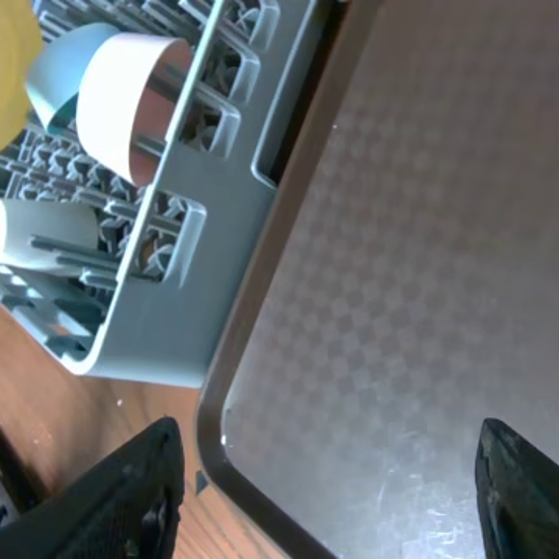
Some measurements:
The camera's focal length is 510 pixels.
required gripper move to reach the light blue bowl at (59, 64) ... 221 mm left, 60 mm up and 376 mm forward
